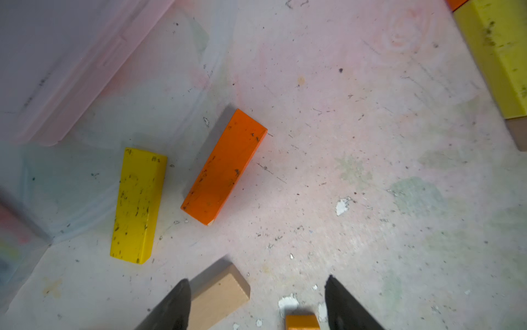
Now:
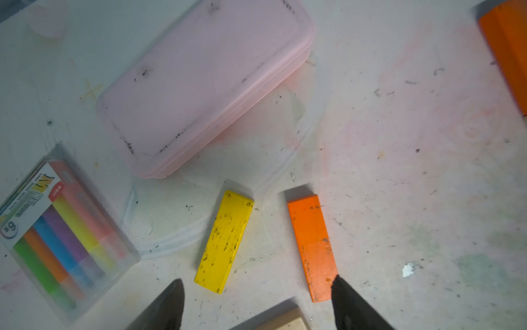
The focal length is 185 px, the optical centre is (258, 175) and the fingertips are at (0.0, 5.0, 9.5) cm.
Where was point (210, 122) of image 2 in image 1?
[80, 60]
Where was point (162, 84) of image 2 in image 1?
out of view
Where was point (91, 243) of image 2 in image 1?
out of view
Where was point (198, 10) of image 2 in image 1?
out of view
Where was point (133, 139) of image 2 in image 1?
out of view
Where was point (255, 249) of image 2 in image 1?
[177, 211]
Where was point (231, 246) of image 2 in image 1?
[143, 210]
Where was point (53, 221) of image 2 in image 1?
out of view
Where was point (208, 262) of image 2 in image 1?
[121, 232]
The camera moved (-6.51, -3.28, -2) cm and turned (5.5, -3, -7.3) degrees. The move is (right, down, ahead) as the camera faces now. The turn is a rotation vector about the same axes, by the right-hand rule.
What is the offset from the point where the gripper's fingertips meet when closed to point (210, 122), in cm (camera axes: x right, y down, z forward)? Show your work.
Match in image 1: (80, 60)
Lens distortion: small
Corrected for the turn = (80, 60) rotated by (-5.5, 3, 7.3) degrees = (120, 69)
Shift in x = 120 - 210 = -90 px
Pixels from centre = 120 - 258 = -138 px
Depth = (focal length * move right - pixels from centre * move ahead) / shift = (185 * (-6.51) - (-138) * (-2)) / (-90) = (-1204.35 - 276) / (-90) = -1480.35 / (-90) = 16.4 cm
Right of the camera ≈ -4.2 cm
Down from the camera ≈ -4.4 cm
Offset = (right, down, depth) - fingertips = (-4.2, -4.4, 16.4) - (0.0, 5.0, 9.5) = (-4.2, -9.4, 6.9) cm
Between the fingers? no
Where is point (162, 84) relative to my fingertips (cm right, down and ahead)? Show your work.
Match in image 1: out of view, so can't triangulate
Depth by eye ≈ 15.7 cm
Right of the camera ≈ -8.1 cm
Down from the camera ≈ -7.3 cm
Offset = (right, down, depth) - fingertips = (-8.1, -7.3, 15.7) - (0.0, 5.0, 9.5) = (-8.1, -12.3, 6.2) cm
Between the fingers? no
